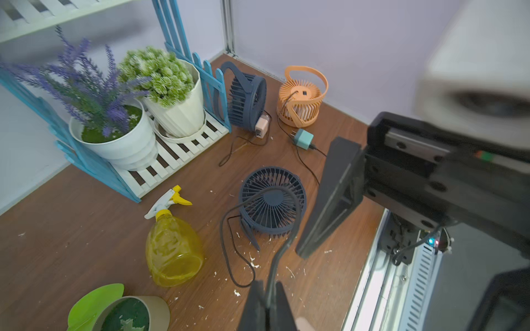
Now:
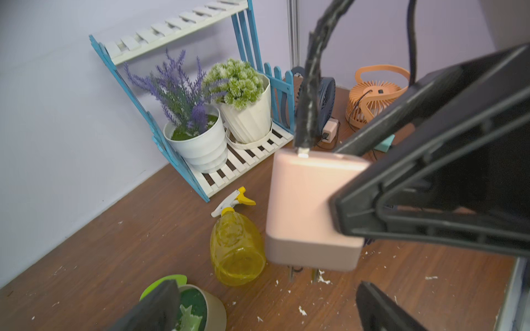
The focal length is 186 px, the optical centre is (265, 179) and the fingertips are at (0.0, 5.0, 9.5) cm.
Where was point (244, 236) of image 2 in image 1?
[180, 243]
